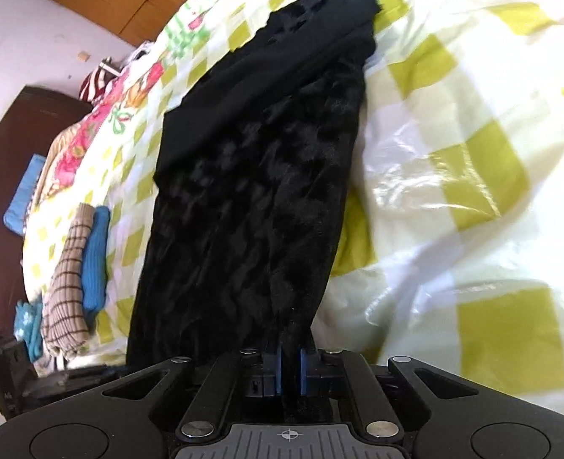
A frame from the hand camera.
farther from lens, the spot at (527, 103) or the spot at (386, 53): The spot at (386, 53)
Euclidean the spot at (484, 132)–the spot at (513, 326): 11.7 centimetres
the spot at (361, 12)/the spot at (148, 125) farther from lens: The spot at (148, 125)
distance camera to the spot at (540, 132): 13.1 centimetres
